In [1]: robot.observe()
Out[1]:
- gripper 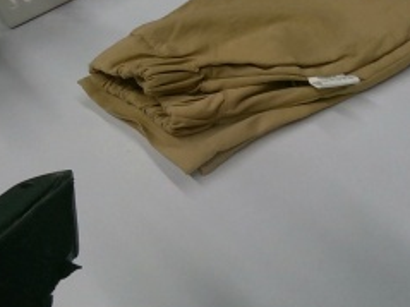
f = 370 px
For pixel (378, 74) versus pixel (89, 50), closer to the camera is pixel (378, 74).
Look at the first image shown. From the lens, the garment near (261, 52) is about 0.247 meters away.
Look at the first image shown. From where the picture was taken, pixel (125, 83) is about 0.258 meters away.
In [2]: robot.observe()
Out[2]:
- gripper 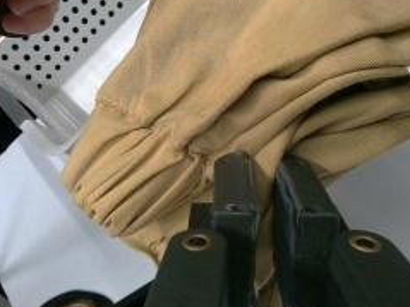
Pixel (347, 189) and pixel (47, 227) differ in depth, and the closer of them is pixel (347, 189).
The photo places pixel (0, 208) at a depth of 0.393 meters.
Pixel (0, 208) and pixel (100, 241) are 0.144 meters apart.
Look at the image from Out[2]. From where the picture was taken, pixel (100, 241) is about 0.319 meters away.
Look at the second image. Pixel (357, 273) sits 0.059 meters from the camera.
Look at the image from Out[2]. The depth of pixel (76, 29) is 0.431 meters.
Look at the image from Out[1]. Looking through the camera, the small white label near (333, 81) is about 0.215 meters away.
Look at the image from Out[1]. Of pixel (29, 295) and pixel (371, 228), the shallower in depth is pixel (29, 295).
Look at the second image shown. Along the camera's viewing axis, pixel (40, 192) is 0.380 meters out.
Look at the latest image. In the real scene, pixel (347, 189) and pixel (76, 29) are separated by 0.345 meters, point to point.
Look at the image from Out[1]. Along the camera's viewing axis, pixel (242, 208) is 0.197 meters out.
